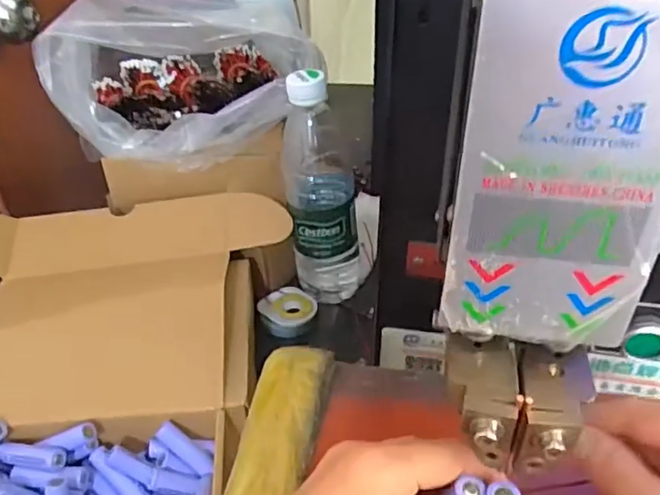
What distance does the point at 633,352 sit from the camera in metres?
0.37

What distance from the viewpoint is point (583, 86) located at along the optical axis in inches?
6.71

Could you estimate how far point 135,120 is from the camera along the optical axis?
0.55m

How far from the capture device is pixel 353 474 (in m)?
0.23

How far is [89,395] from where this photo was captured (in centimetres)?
59.8

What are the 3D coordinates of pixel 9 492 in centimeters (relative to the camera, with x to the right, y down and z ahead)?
(-20.6, 15.7, 36.6)

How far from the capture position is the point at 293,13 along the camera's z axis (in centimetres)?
80.6

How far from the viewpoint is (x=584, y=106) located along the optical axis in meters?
0.17

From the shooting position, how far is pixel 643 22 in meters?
0.16

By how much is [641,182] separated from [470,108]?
5.8 centimetres

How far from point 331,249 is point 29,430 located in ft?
0.95

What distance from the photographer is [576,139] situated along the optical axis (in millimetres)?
179

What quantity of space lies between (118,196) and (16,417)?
227mm

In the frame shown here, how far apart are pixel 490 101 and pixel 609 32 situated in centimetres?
3.5

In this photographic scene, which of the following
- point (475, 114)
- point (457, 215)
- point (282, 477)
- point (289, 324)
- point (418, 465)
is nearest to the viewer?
point (475, 114)

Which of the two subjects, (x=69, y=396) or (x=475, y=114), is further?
(x=69, y=396)

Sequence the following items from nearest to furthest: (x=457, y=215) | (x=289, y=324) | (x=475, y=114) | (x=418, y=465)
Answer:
(x=475, y=114) < (x=457, y=215) < (x=418, y=465) < (x=289, y=324)

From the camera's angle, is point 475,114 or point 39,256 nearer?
point 475,114

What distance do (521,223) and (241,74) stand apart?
0.51 meters

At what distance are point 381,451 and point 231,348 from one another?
226mm

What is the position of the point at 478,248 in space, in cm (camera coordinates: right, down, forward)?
(5.2, 0.0, 20.8)

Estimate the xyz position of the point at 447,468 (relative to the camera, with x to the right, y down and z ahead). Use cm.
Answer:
(5.0, 9.5, 24.9)

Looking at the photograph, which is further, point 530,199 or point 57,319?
point 57,319
